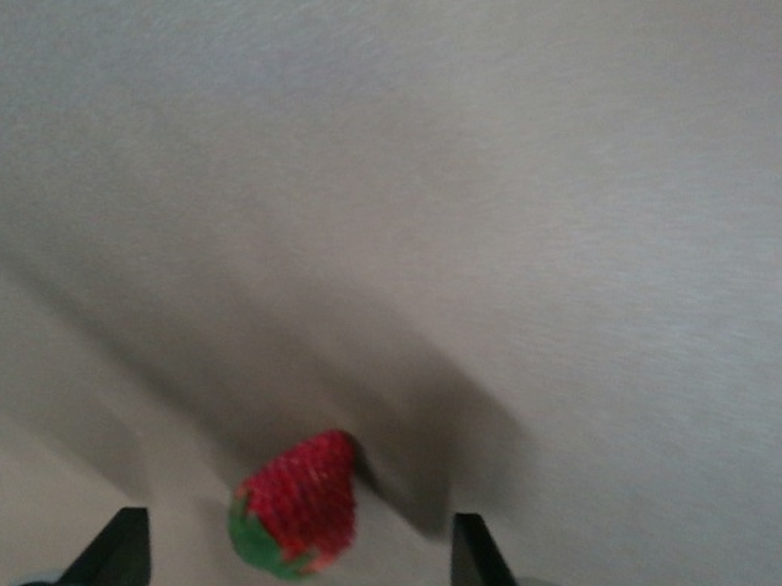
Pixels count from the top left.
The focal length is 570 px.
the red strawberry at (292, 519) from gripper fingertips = 3.6 cm.
